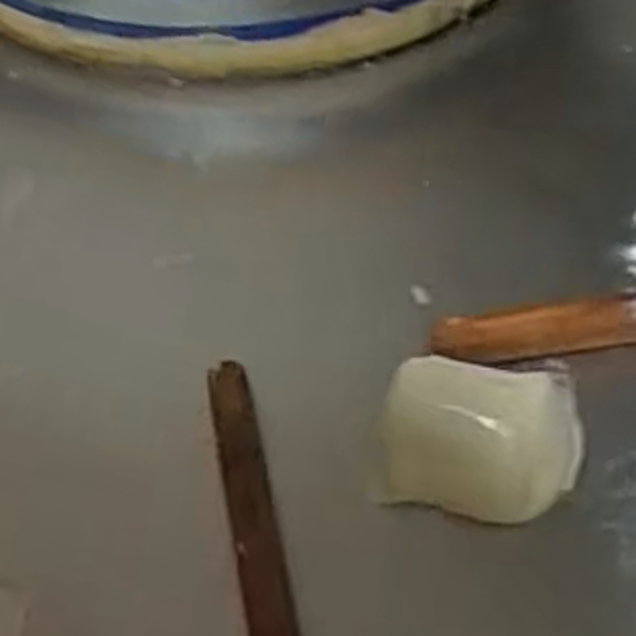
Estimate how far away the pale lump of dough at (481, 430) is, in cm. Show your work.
Edges: (379, 439), (583, 439)
Actual span: about 9.3 cm
Span in the image = 583 - 379 = 204 px
Focal length: about 1140 px
Depth = focal length * actual span / span in the image = 1140 * 9.3 / 204 = 52.0 cm
